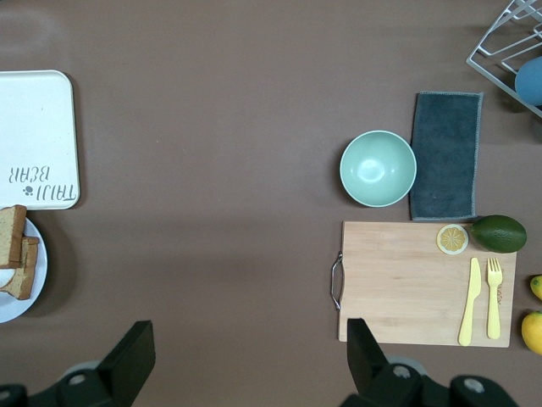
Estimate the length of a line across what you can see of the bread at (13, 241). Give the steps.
Physical span ≈ 11.1 cm
Edges: (13, 206), (13, 267)
Span in pixels = 267 − 206 = 61 px
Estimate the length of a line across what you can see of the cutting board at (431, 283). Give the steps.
Physical span ≈ 32.3 cm
Edges: (343, 280), (512, 286)
Span in pixels = √((512 − 343)² + (286 − 280)²) = 169 px
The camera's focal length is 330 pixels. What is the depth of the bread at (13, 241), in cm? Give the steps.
Distance from the camera = focal length × physical span ÷ span in pixels = 330 × 11.1 ÷ 61 = 60.0 cm
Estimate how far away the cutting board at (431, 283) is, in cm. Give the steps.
Distance from the camera = focal length × physical span ÷ span in pixels = 330 × 32.3 ÷ 169 = 63.1 cm
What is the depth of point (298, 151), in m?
0.622
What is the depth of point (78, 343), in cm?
66.5
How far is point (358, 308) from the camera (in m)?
0.632
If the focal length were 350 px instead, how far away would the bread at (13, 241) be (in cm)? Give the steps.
Distance from the camera = focal length × physical span ÷ span in pixels = 350 × 11.1 ÷ 61 = 63.7 cm
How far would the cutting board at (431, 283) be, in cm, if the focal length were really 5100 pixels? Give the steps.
Distance from the camera = focal length × physical span ÷ span in pixels = 5100 × 32.3 ÷ 169 = 974.7 cm
